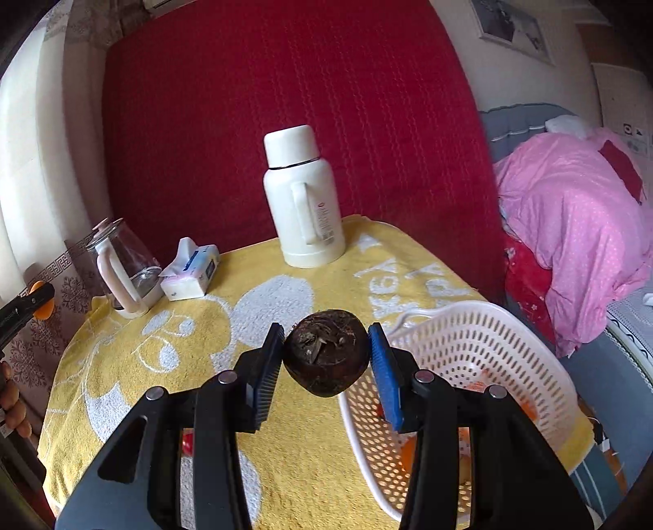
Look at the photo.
What's nearer the camera in this picture, the basket or the dark fruit?

The dark fruit is closer.

Can you estimate how far the basket seen at (469,326) is from the dark fruit seen at (327,357)?

The distance is about 17.5 cm.

I'm curious how wide the dark fruit is.

About 4.1 cm.

